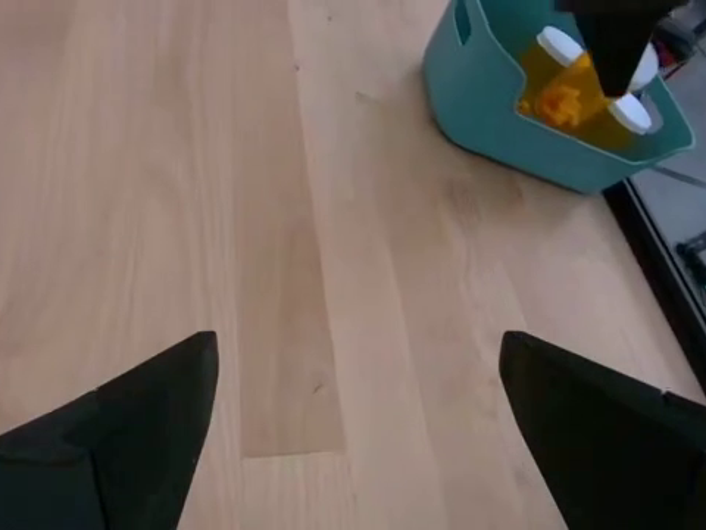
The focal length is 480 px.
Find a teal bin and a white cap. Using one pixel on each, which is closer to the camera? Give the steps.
Teal bin: at (481, 112), depth ≈ 33.0 cm
White cap: at (553, 39), depth ≈ 37.6 cm
Depths: 33.0 < 37.6
Closer: teal bin
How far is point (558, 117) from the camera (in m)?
0.376
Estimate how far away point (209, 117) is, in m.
0.275
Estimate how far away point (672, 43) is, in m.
2.927
